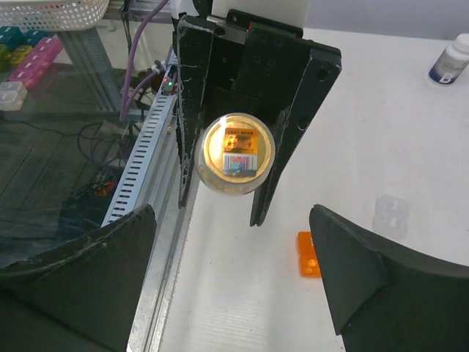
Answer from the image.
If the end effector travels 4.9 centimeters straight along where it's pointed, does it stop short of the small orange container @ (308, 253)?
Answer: yes
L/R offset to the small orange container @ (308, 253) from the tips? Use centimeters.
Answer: right: 10 centimeters
